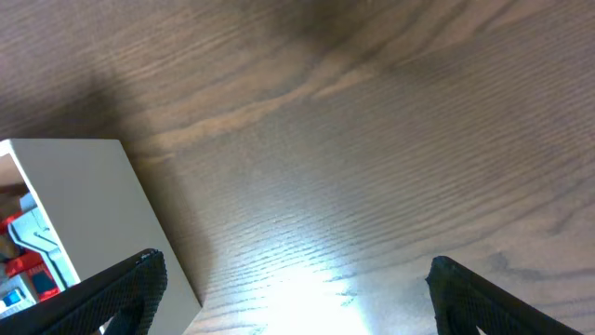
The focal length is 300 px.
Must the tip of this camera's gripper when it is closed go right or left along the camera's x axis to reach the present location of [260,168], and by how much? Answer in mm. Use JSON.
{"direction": "left", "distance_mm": 31}

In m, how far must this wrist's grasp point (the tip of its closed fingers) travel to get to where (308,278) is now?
0.196

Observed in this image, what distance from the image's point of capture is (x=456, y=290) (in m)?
0.080

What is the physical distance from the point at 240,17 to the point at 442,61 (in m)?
0.179

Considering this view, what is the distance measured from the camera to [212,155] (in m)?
0.279

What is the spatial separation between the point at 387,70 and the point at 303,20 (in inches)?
3.33

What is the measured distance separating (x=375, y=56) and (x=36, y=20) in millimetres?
323

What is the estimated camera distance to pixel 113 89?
286mm

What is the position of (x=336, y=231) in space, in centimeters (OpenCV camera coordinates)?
(3.7, 5.8, 27.1)

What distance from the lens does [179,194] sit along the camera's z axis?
0.286 metres

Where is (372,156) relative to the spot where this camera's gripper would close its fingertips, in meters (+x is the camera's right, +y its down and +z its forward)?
(0.068, -0.043, 0.168)

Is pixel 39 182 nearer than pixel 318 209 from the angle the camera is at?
Yes

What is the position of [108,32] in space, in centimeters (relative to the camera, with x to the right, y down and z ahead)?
(-17.6, -12.7, 28.2)

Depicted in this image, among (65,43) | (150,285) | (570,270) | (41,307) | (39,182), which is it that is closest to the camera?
(41,307)

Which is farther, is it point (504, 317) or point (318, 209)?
point (318, 209)

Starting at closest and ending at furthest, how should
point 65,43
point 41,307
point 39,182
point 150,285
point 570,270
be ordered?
point 41,307 < point 150,285 < point 39,182 < point 570,270 < point 65,43

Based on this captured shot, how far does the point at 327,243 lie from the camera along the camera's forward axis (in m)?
0.273

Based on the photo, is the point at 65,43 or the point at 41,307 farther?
the point at 65,43

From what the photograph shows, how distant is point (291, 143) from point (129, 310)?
204 mm

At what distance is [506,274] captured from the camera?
0.257 m

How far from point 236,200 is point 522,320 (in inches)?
9.52

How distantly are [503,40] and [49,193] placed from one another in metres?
0.356

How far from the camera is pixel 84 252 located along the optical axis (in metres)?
0.199

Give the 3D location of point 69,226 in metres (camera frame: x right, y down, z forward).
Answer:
(-0.150, 0.040, 0.198)

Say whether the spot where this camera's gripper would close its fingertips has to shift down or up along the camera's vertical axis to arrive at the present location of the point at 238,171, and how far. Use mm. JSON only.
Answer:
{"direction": "up", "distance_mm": 30}

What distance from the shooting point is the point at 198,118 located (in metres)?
0.278

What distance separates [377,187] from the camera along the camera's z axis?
26.4cm
